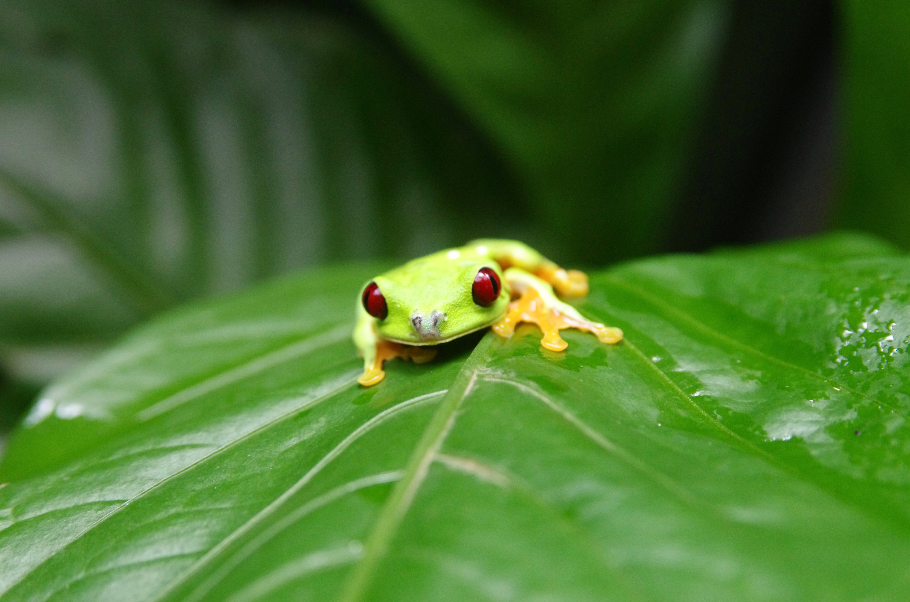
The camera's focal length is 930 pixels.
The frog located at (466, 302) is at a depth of 113 millimetres.
